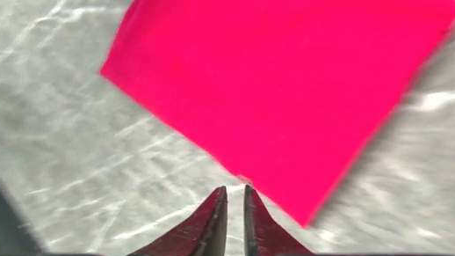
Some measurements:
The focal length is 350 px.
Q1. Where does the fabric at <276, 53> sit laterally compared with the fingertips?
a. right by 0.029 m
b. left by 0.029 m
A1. a. right by 0.029 m

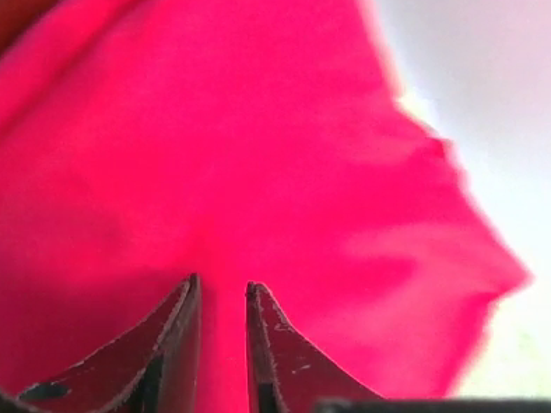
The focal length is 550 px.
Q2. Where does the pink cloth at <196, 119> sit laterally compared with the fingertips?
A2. Left by 0.011 m.

